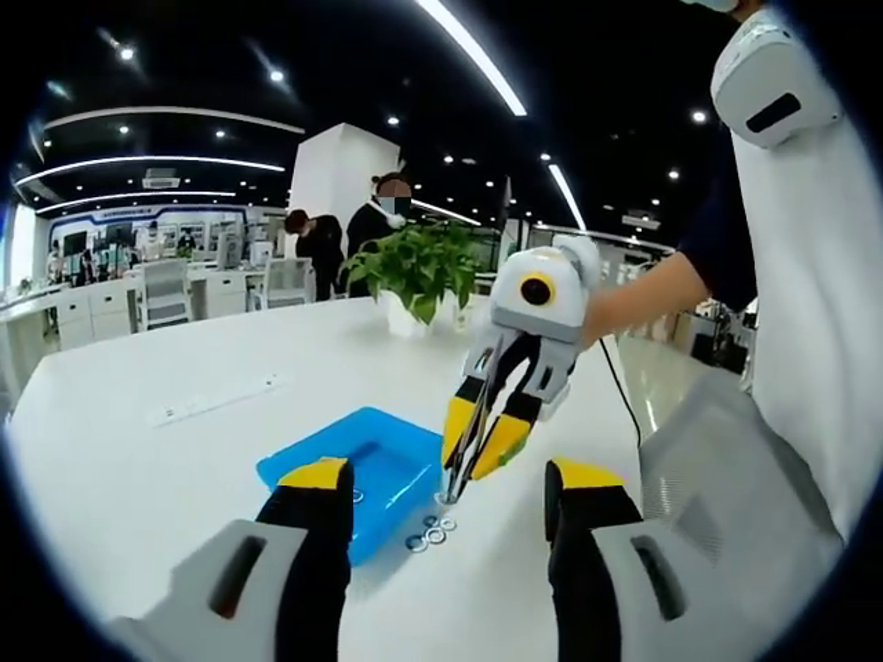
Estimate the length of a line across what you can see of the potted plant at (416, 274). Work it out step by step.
True size ≈ 31.3 cm
Endpoints: (379, 299), (471, 238)
Size in the image = √((471 - 379)² + (299 - 238)²) = 110 px
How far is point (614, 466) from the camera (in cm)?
32.2
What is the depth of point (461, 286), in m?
0.764
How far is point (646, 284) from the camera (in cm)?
27.1
